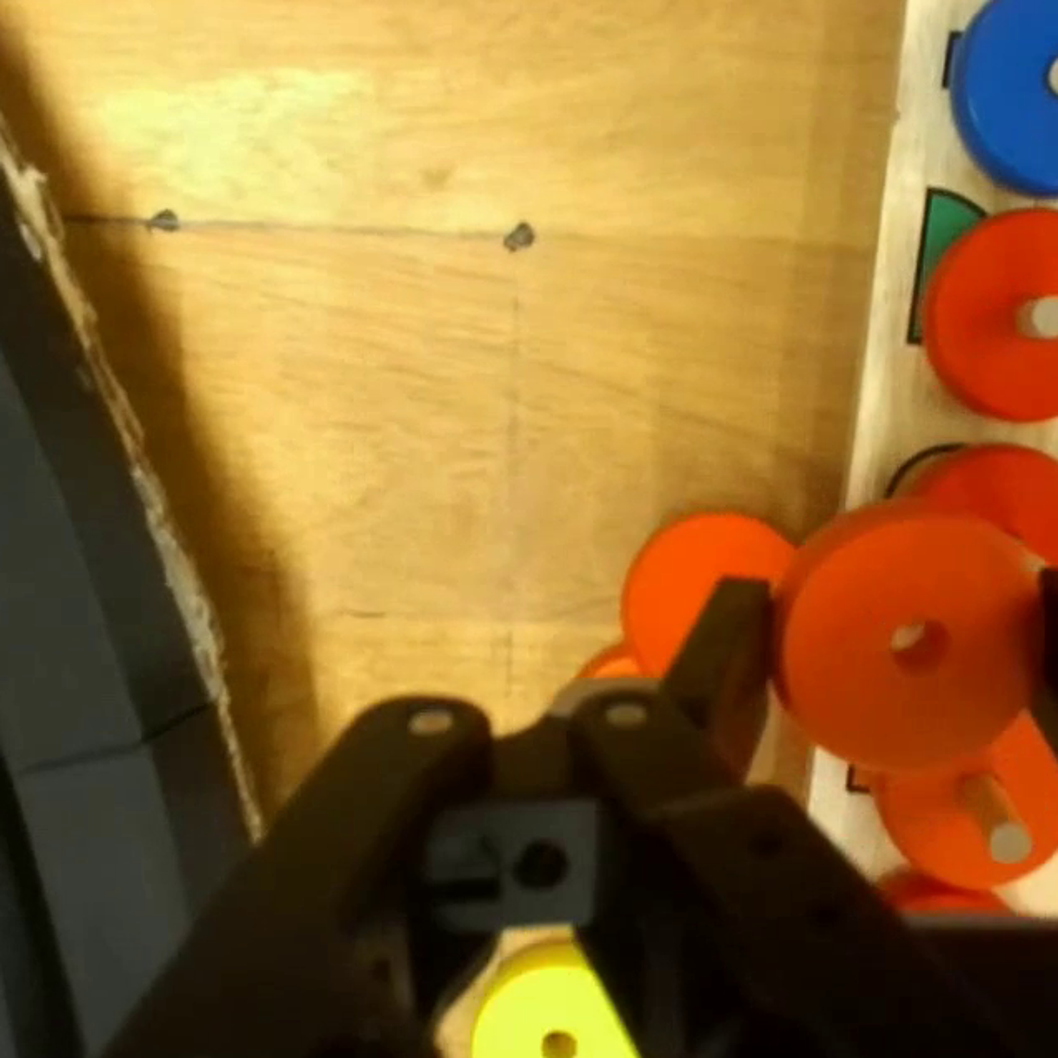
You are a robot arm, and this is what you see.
Input: How far apart, point to point, are the yellow disc near [558, 1025] and the pale wooden peg board near [897, 414]? A rough figure will do.
Output: 14 cm
Input: What's the orange disc near [907, 671]'s width? A rough figure will do.
Output: 3 cm
Input: How far into the scene is the yellow disc near [558, 1025], counting from the camera? A rough figure will do.
Output: 24 cm
Input: What's the distance between the orange disc near [907, 671] and the blue disc near [1055, 145]? A rough figure will do.
Output: 10 cm
